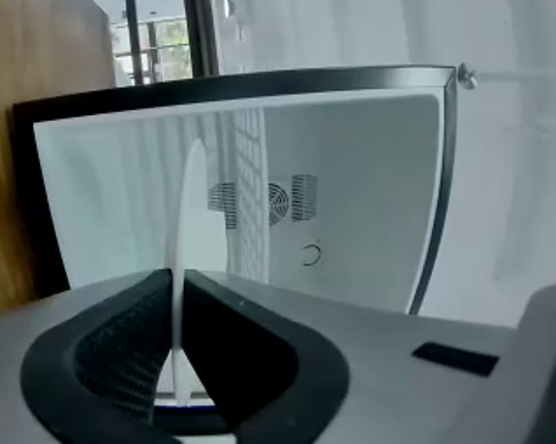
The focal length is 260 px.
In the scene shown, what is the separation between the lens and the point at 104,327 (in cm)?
6.3

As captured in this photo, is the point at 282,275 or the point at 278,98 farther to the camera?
the point at 282,275

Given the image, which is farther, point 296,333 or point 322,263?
point 322,263

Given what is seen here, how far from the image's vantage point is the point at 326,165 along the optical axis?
0.49m

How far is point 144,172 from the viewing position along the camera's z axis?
0.39 m

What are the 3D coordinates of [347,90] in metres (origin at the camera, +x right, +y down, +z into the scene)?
(0.070, -0.116, 0.235)

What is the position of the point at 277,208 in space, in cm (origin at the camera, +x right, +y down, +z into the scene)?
(-0.1, -2.3, 49.9)

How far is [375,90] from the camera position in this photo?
0.24 meters

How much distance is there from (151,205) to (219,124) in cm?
18.4

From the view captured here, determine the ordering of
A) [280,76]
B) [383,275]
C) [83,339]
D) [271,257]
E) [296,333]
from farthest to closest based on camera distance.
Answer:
[271,257] → [383,275] → [280,76] → [296,333] → [83,339]

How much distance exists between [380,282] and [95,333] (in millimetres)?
438

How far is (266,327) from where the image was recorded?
0.254ft

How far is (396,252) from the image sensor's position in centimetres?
40.3

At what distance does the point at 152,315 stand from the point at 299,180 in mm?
424

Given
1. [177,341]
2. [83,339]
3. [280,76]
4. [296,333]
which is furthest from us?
[280,76]

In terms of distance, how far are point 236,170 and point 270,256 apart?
0.605 feet

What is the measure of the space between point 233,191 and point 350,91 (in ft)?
0.91

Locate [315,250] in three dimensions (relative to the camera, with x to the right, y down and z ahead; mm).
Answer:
(75, 57, 567)

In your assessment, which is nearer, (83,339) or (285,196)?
(83,339)

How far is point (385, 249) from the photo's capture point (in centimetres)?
42.3

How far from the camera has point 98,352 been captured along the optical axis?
2.46 inches

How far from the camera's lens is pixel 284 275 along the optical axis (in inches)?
22.28

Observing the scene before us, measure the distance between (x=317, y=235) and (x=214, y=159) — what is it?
25.4 cm
